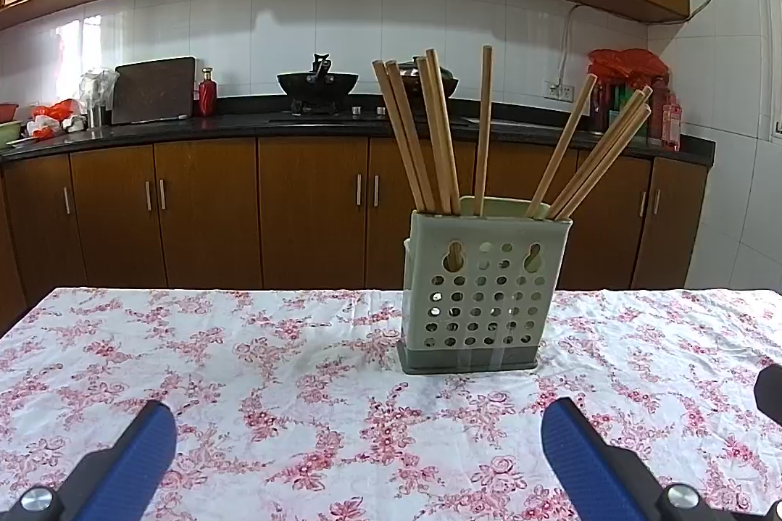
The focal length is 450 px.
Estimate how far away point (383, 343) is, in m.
0.430
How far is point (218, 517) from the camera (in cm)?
23.2
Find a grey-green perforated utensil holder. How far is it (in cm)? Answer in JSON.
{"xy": [473, 317], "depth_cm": 36.8}
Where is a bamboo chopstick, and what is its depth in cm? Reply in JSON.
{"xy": [381, 69], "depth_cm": 24.8}
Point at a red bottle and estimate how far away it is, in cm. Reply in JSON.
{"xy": [208, 92], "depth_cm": 180.5}
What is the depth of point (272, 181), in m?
1.498
